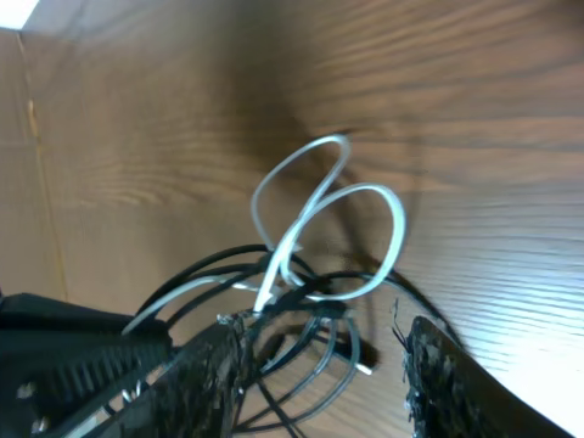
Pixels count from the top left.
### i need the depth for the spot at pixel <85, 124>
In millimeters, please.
Seen from the camera, the spot at pixel <85, 124> lies at a depth of 600 millimeters.

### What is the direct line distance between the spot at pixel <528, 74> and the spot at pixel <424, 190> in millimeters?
The direct distance between the spot at pixel <528, 74> and the spot at pixel <424, 190> works out to 76 millimeters.

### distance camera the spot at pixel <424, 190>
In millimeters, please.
The distance from the camera to the spot at pixel <424, 190> is 220 millimeters.

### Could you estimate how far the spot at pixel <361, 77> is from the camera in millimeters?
The spot at pixel <361, 77> sits 238 millimeters from the camera.

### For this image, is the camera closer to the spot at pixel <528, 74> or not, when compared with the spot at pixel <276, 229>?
yes

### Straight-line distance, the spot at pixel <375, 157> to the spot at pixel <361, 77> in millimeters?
The spot at pixel <375, 157> and the spot at pixel <361, 77> are 49 millimeters apart.

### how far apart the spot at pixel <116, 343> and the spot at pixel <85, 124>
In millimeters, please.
The actual distance between the spot at pixel <116, 343> and the spot at pixel <85, 124> is close to 500 millimeters.

